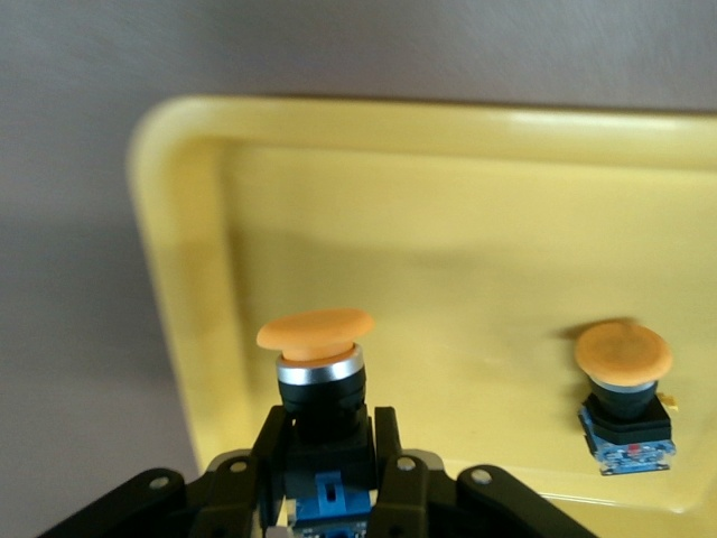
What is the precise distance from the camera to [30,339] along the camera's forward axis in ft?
0.907

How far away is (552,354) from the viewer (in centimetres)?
22.8

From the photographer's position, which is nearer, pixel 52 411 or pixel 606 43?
pixel 606 43

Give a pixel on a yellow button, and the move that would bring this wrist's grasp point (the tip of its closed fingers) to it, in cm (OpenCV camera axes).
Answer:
[318, 365], offset (-0.3, -2.9, -2.5)

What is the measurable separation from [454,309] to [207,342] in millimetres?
131

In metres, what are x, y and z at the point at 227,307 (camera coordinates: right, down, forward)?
(-0.073, 0.020, 0.236)

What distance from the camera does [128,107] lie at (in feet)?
0.641

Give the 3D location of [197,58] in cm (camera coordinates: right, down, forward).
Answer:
(-6.9, -8.9, 18.1)

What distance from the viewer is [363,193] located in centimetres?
20.0

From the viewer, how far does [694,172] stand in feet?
0.577

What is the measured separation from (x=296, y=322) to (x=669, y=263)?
17.0cm

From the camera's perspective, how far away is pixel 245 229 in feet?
0.712

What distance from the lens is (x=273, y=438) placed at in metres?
0.135

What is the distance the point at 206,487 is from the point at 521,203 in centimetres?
16.2

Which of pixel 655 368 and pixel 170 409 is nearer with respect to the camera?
pixel 655 368

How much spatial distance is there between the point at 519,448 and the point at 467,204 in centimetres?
16.2

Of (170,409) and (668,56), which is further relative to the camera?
(170,409)

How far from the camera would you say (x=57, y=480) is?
350 millimetres

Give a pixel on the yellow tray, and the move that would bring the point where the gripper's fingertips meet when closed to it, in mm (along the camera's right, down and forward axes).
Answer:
(471,237), offset (62, -76, 39)
